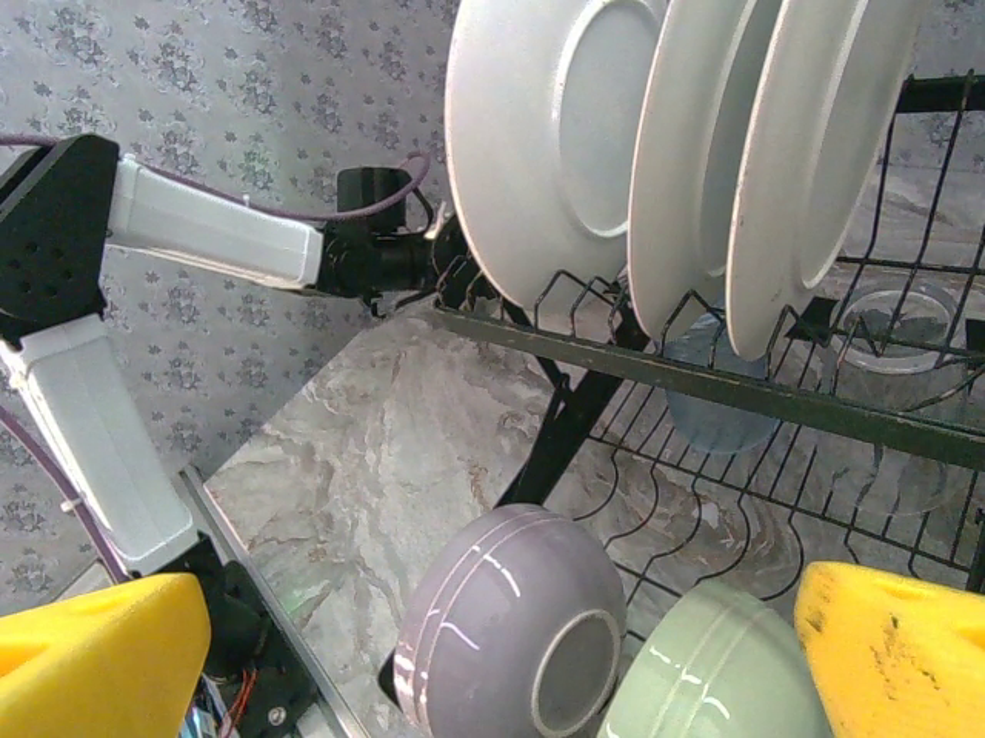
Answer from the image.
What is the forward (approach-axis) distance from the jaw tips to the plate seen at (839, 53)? 12.9 centimetres
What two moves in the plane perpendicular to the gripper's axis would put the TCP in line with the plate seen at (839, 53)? right by 10.1 centimetres, then up by 8.2 centimetres
